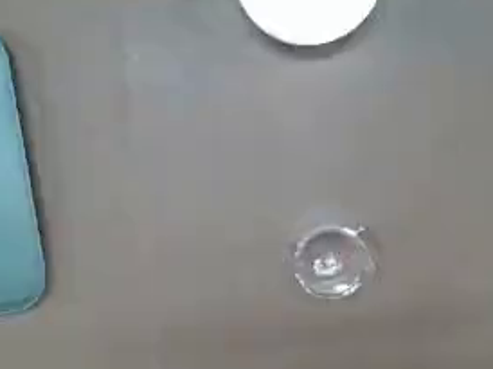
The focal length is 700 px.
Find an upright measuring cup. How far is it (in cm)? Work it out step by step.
Location: (333, 260)
Opposite edges: (294, 261), (375, 261)
Size in the image = 375 - 294 = 81 px
Physical size ≈ 7.2 cm
Distance from the camera = focal length × physical size / size in the image = 700 × 7.2 / 81 = 62.2 cm
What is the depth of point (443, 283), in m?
0.626
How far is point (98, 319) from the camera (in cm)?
63.1
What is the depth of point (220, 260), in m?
0.624
